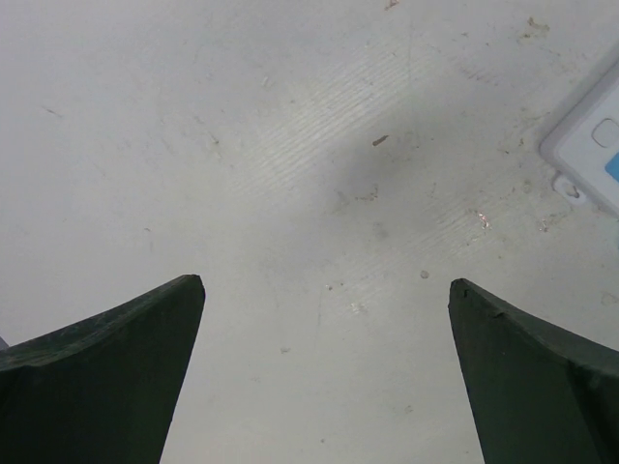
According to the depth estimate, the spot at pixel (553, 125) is 28.2 centimeters from the camera.
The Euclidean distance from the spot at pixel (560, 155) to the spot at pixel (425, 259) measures 12.0 centimeters.
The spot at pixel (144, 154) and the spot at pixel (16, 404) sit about 29.8 centimeters from each other.
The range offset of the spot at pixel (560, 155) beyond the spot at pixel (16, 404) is 19.1 centimeters.
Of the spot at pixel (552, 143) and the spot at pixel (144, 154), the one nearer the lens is the spot at pixel (552, 143).
